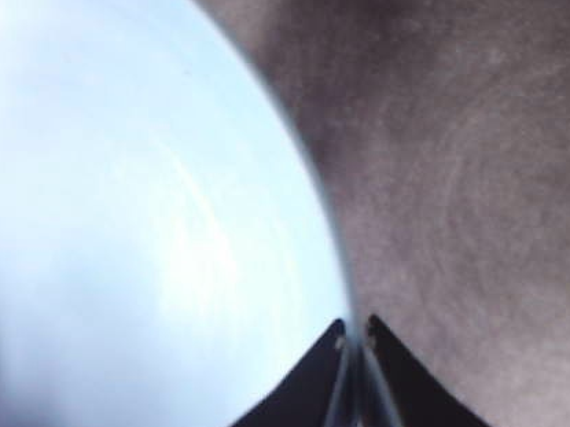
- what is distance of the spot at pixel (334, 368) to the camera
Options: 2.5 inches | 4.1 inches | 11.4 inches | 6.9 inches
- 4.1 inches
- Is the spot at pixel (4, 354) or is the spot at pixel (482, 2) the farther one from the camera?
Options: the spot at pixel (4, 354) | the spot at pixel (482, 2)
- the spot at pixel (482, 2)
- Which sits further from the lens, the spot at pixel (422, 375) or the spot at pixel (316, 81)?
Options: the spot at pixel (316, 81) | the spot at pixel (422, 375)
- the spot at pixel (316, 81)
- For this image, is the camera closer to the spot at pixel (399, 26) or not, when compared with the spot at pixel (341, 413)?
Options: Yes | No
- No
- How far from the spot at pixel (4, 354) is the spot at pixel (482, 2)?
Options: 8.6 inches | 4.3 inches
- 8.6 inches
